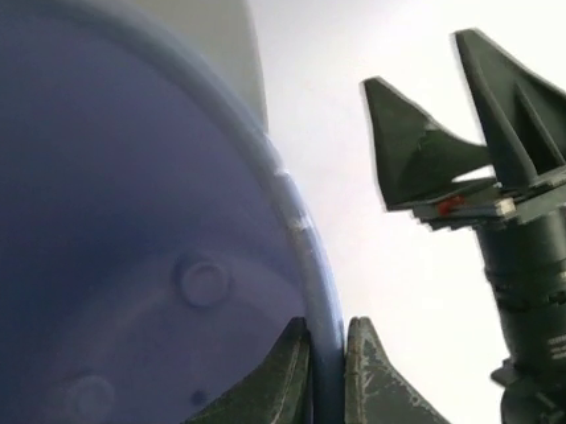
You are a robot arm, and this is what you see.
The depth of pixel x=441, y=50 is 675 mm.
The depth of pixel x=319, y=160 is 656 mm.
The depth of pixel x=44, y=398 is 193 mm.
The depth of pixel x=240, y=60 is 412 mm.
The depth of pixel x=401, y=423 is 80 mm.
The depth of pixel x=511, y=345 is 331 mm.
